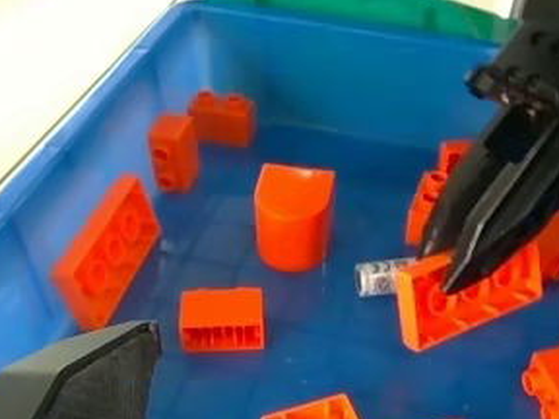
Input: Guess how far the point at 437,142 is from the lens. In centimeters, please. Reply in plain English.
Output: It's 37.4cm away.
Input: Which is at a greater distance from the camera, the point at 105,334 or the point at 476,258? Reply in plain English.
Output: That's the point at 476,258.
Input: Where along the depth axis is the point at 344,194, counting from the camera in centimeters? Reply in plain English.
Output: Close to 34.8cm.
Input: Along the viewing direction, how far away is the point at 237,381 in centimeters? Reply in plain English.
Output: 26.9cm from the camera.
Input: Depth to the point at 12,239, please. In centimeters, please. Reply in plain English.
Output: Estimated at 25.6cm.
Input: Estimate the distance between the camera and the point at 292,61. In centimeters, please. Reply in plain English.
Output: About 37.4cm from the camera.
